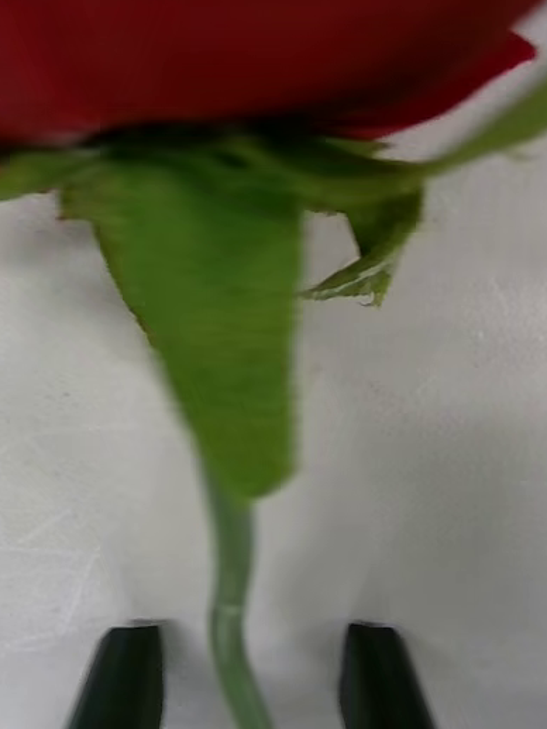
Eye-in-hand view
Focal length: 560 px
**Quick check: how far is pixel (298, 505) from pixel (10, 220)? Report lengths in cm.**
6.4

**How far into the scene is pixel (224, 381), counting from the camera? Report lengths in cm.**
8.0

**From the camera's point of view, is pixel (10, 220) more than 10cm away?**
No

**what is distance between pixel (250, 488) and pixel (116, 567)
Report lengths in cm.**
3.1

